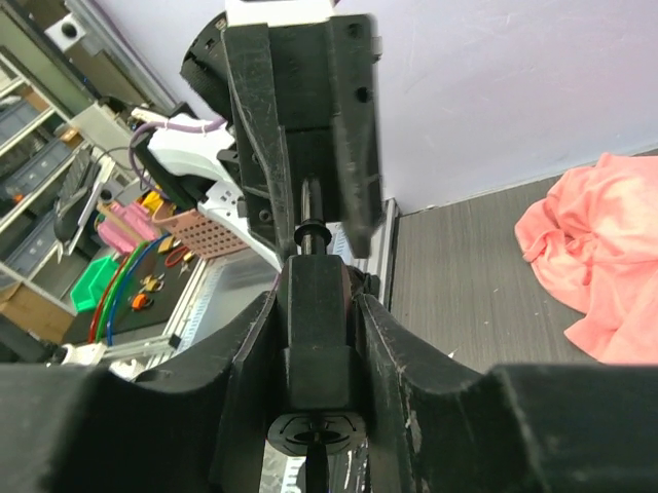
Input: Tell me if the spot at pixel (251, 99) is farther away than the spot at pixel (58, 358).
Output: nope
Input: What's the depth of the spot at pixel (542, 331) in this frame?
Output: approx. 52.0 cm
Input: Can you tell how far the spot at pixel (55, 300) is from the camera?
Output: approx. 321.0 cm
